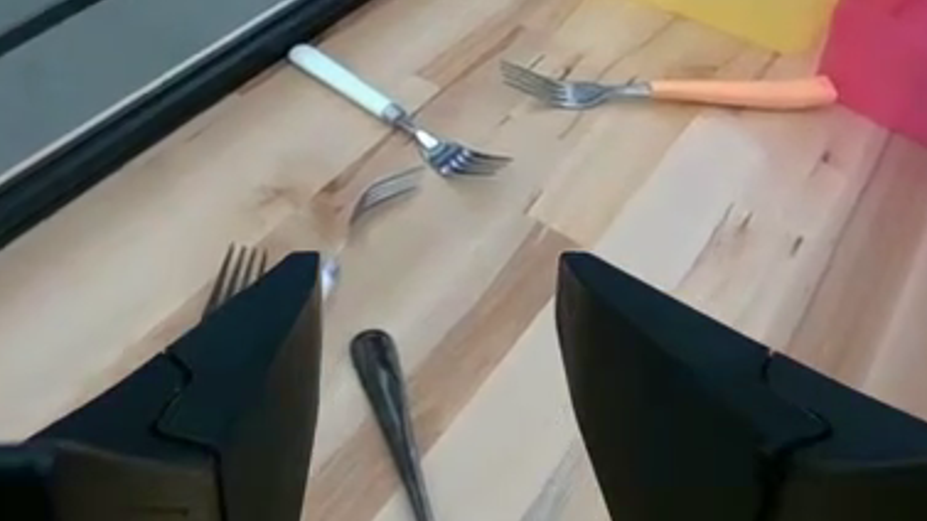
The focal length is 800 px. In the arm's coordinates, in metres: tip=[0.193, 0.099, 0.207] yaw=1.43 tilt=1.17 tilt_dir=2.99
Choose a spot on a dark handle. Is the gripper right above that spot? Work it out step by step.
Dark handle: at (372, 347)
Going straight down, the gripper lands: below the image
Error right in the image ≈ -0.003 m
Error up in the image ≈ 0.131 m
Image right, in the arm's axes = (cos(yaw), sin(yaw)) = (cos(1.43), sin(1.43)) = (0.140, 0.990)
Image up, in the arm's axes = (-sin(yaw), cos(yaw)) = (-0.990, 0.140)
Move = error right * image right + error up * image up = -0.003 * (0.140, 0.990) + 0.131 * (-0.990, 0.140) = (-0.130, 0.015) m
Goal = tip + move = (0.193, 0.099) + (-0.130, 0.015) = (0.063, 0.114) m
Distance to move = sqrt((-0.130)^2 + 0.015^2) = 0.131 m
Lined up (within 0.02 m)? 0.131 >= 0.02, so no
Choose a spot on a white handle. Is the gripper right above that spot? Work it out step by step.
White handle: at (306, 57)
Going straight down, the gripper lands: below the image
Error right in the image ≈ -0.045 m
Error up in the image ≈ 0.336 m
Image right, in the arm's axes = (cos(yaw), sin(yaw)) = (cos(1.43), sin(1.43)) = (0.140, 0.990)
Image up, in the arm's axes = (-sin(yaw), cos(yaw)) = (-0.990, 0.140)
Move = error right * image right + error up * image up = -0.045 * (0.140, 0.990) + 0.336 * (-0.990, 0.140) = (-0.339, 0.002) m
Goal = tip + move = (0.193, 0.099) + (-0.339, 0.002) = (-0.146, 0.101) m
Distance to move = sqrt((-0.339)^2 + 0.002^2) = 0.339 m
Lined up (within 0.02 m)? 0.339 >= 0.02, so no
